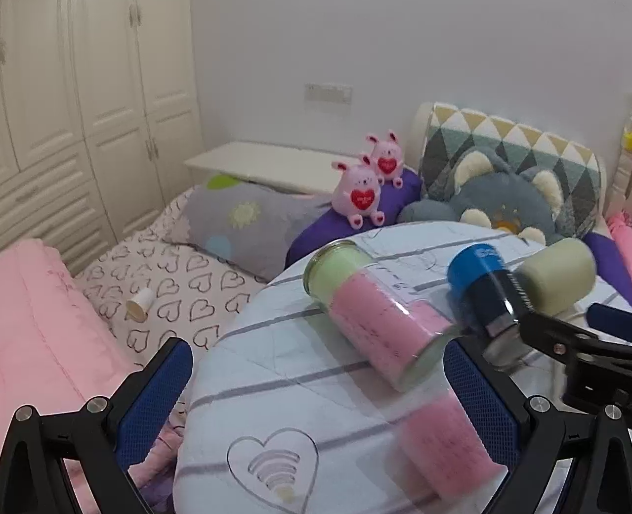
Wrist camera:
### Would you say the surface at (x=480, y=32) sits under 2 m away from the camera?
yes

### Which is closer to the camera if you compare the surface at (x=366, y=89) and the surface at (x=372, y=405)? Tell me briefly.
The closer one is the surface at (x=372, y=405).

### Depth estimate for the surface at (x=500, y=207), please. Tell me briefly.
I'd estimate 0.742 m.

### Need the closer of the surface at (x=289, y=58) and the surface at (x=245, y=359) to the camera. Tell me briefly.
It looks like the surface at (x=245, y=359) is nearer.

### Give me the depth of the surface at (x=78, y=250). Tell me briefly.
Maybe 1.268 m.

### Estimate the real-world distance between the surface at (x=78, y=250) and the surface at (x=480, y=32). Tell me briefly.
2.081 m

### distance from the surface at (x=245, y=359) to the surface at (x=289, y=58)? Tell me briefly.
Best guess: 1.406 m.

